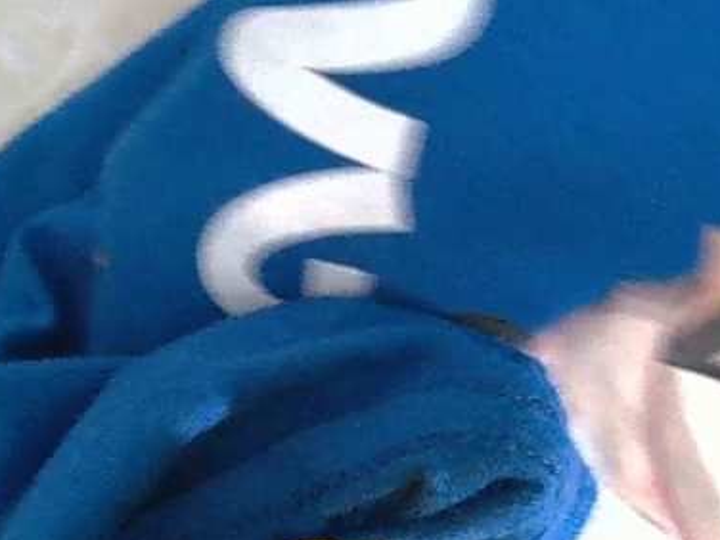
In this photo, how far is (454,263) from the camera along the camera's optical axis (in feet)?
0.342

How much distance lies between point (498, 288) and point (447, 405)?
20mm

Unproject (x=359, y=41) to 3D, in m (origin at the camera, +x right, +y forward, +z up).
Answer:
(0.000, 0.106, 0.032)

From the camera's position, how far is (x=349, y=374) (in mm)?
94

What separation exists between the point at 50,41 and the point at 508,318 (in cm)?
9.5

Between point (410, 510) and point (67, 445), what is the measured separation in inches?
1.69

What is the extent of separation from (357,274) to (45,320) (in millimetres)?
51

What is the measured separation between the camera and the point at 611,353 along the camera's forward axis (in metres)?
0.107

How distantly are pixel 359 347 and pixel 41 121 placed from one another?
71 mm

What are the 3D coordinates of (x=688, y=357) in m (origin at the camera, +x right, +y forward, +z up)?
(0.046, 0.105, -0.012)

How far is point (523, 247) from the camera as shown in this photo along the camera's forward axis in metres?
0.104

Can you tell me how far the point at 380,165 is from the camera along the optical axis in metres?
0.104

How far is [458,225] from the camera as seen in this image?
104 millimetres

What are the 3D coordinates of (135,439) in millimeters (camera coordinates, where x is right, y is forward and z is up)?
(-26, 86, -20)

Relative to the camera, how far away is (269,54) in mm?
107

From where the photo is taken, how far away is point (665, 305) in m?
0.105

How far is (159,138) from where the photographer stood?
0.108m
